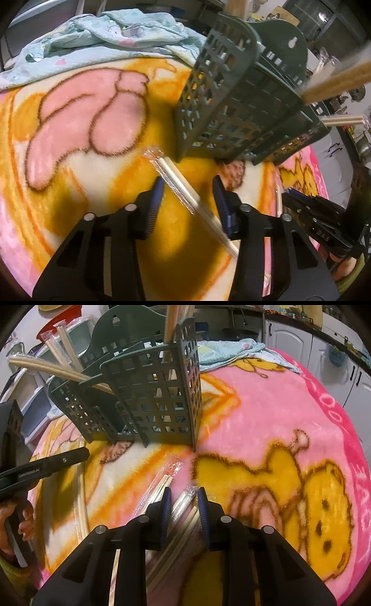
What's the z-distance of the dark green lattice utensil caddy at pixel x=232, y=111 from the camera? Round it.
It's roughly 0.08 metres from the lens.

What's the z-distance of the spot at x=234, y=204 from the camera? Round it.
It's roughly 0.08 metres from the lens.

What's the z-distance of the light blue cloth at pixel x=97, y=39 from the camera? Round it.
It's roughly 0.16 metres from the lens.

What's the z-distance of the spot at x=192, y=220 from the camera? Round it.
It's roughly 0.11 metres from the lens.

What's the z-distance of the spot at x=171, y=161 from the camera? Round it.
It's roughly 0.13 metres from the lens.

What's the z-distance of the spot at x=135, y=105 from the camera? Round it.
It's roughly 0.15 metres from the lens.

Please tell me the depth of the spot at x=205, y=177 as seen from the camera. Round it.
About 0.14 metres from the camera.

